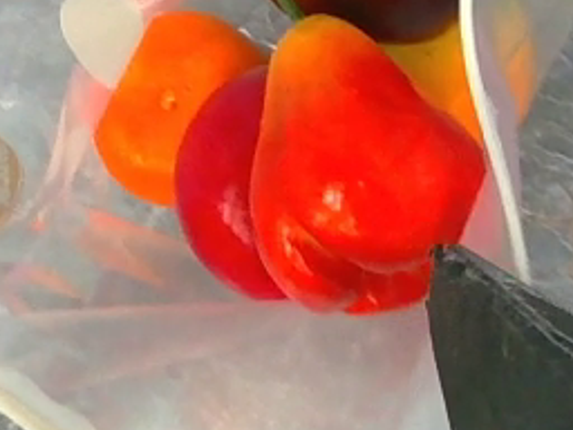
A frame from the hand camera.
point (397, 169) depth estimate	0.197 m
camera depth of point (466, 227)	0.201 m
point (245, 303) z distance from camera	0.360 m
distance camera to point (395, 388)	0.337 m
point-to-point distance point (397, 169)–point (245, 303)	0.174 m
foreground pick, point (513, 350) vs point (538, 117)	Point (513, 350)
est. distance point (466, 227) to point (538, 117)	0.152 m
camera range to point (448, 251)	0.144 m
